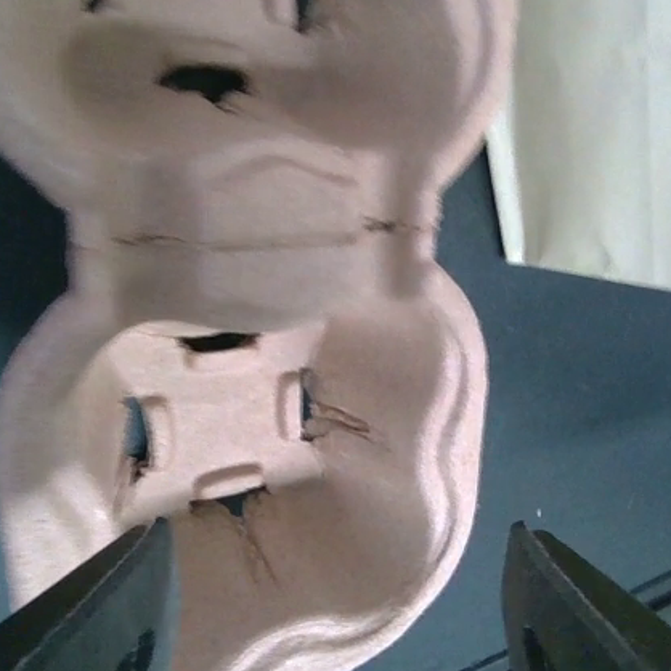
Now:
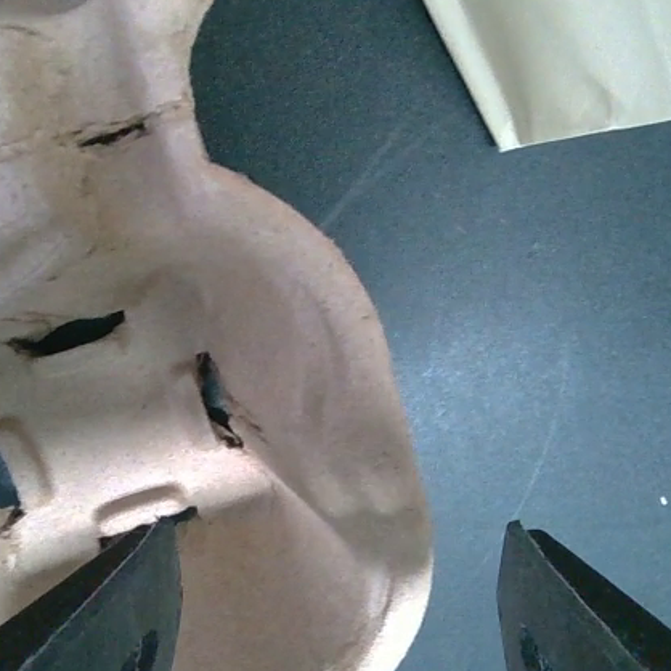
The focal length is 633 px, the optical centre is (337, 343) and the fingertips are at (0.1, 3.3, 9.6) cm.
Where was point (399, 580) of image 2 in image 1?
[454, 537]
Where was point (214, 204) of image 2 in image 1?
[433, 287]
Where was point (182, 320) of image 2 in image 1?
[305, 342]
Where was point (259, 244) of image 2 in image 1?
[447, 315]
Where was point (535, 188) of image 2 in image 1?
[518, 291]
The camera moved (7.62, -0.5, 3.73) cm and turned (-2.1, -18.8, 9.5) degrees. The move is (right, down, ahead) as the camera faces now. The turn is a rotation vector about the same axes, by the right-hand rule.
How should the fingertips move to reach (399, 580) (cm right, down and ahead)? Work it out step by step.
In image 1: (454, 537)
Lens distortion: small
Corrected for the turn = (454, 537) rotated by (2.1, 18.8, -9.5) degrees = (723, 493)
Disparity in x = 723 - 399 = 324 px
Pixels from centre = 723 - 337 = 386 px
Depth = (focal length * move right - pixels from centre * move ahead) / disparity = (633 * 7.62 - 386 * 3.73) / 324 = (4823.46 - 1439.78) / 324 = 3383.68 / 324 = 10.4 cm
Right of the camera = (x - centre x) * depth / focal length = (399 - 337) * 10.4 / 633 = 1.0 cm
Down from the camera = (y - centre y) * depth / focal length = (580 - 343) * 10.4 / 633 = 3.9 cm
From the fingertips = (right, down, depth) - fingertips = (1.0, 3.9, 10.4) - (0.1, 3.3, 9.6) = (0.9, 0.6, 0.8) cm
Between the fingers? maybe
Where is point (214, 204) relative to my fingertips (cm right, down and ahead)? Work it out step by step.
In image 1: (433, 287)
Lens distortion: small
Corrected for the turn = (433, 287) rotated by (2.1, 18.8, -9.5) degrees = (651, 220)
Disparity in x = 651 - 214 = 437 px
Pixels from centre = 651 - 337 = 314 px
Depth = (focal length * move right - pixels from centre * move ahead) / disparity = (633 * 7.62 - 314 * 3.73) / 437 = (4823.46 - 1171.22) / 437 = 3652.24 / 437 = 8.4 cm
Right of the camera = (x - centre x) * depth / focal length = (214 - 337) * 8.4 / 633 = -1.6 cm
Down from the camera = (y - centre y) * depth / focal length = (204 - 343) * 8.4 / 633 = -1.8 cm
From the fingertips = (right, down, depth) - fingertips = (-1.6, -1.8, 8.4) - (0.1, 3.3, 9.6) = (-1.7, -5.1, -1.2) cm
Between the fingers? no
